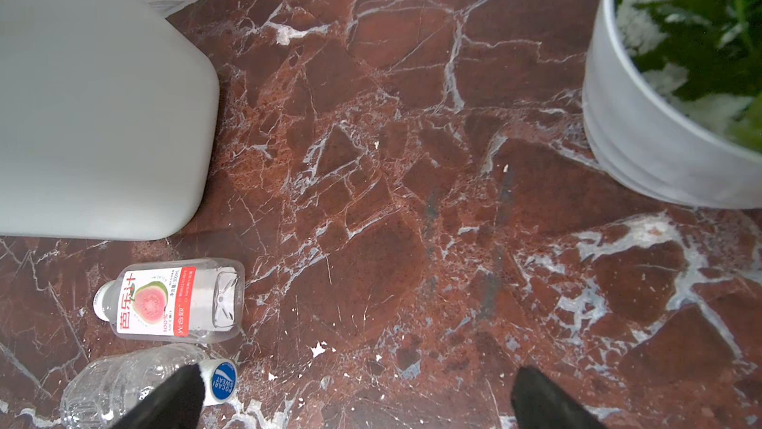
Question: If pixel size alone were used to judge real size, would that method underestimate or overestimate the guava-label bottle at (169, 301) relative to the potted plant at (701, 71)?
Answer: underestimate

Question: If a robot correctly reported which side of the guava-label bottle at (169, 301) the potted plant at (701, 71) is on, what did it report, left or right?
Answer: right

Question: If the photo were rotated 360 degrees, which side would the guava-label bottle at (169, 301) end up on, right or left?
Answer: left

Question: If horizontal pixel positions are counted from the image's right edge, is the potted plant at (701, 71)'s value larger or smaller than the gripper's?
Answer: smaller

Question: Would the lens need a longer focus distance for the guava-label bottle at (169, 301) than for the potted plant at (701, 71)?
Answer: yes

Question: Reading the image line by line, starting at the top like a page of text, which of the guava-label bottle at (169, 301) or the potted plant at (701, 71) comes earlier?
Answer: the potted plant

